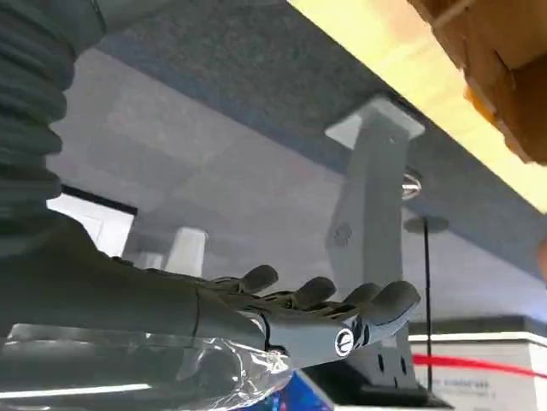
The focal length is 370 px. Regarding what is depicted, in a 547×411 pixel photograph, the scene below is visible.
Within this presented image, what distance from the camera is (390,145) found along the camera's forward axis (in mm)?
1356

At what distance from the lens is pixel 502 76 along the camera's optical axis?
183mm

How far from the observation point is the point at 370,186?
124.8cm

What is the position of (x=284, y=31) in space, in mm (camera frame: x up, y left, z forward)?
(528, -35, 1122)

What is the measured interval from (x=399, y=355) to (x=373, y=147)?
2.291ft

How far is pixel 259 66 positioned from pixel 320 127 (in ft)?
1.290

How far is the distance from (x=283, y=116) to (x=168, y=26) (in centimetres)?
52.8

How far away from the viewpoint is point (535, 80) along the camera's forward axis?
7.02 inches

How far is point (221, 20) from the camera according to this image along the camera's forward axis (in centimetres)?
111.2

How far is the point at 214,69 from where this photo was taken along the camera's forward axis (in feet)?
4.268

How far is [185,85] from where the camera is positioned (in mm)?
1382

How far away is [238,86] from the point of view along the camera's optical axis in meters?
1.365

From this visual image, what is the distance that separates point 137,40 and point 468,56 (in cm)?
126.4

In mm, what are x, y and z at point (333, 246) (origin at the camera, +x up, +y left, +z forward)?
(-142, -212, 1280)

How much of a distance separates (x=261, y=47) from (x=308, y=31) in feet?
0.548

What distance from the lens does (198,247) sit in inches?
110.83

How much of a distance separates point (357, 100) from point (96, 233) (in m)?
1.825

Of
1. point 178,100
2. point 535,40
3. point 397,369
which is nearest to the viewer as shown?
point 535,40

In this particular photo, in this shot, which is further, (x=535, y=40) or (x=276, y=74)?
(x=276, y=74)

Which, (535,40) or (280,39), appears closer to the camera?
(535,40)

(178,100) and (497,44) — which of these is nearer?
(497,44)

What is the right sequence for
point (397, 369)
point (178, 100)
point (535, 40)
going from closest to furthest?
1. point (535, 40)
2. point (397, 369)
3. point (178, 100)

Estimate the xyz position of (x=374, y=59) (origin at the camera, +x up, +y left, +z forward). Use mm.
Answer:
(116, -81, 289)
